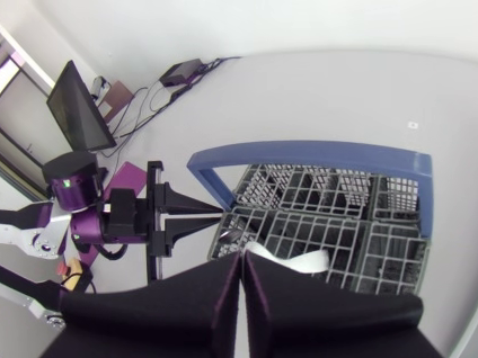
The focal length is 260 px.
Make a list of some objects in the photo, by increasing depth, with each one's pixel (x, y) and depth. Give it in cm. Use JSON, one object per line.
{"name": "gray dishwasher cutlery basket", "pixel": [370, 207], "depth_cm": 21.6}
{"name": "metal spoon", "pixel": [227, 236], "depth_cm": 28.4}
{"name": "black computer monitor", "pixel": [70, 101], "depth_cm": 83.3}

